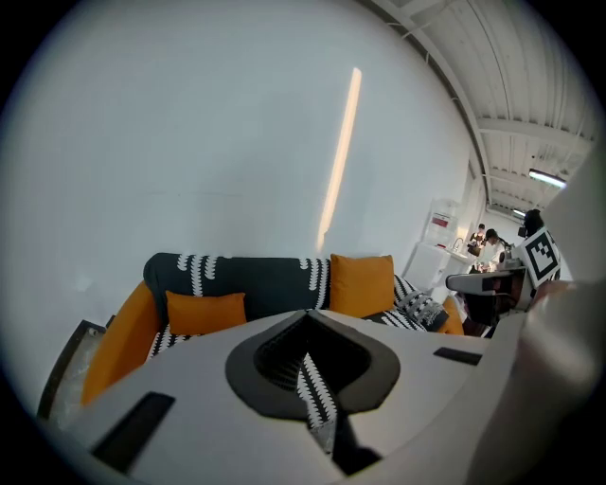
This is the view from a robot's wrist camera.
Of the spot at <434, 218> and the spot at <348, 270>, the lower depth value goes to the spot at <348, 270>.
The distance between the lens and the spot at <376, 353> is 4.6 centimeters.
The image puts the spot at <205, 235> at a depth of 56.9 centimeters.
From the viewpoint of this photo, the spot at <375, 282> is 77.6 centimeters away.
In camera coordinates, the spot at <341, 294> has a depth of 71.2 centimeters.
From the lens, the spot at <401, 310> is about 85.0 centimeters away.
